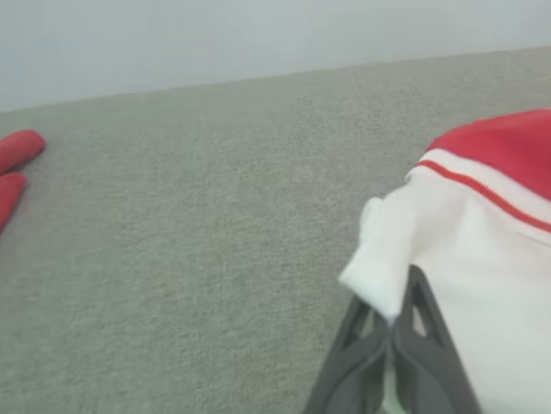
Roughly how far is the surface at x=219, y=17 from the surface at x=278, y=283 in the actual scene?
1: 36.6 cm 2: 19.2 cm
1
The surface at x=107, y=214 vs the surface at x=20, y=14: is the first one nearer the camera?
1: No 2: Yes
2
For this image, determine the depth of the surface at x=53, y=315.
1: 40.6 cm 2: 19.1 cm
2
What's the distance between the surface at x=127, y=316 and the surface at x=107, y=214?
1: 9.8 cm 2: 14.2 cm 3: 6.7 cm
3
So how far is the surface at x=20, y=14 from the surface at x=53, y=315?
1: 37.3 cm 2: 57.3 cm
1
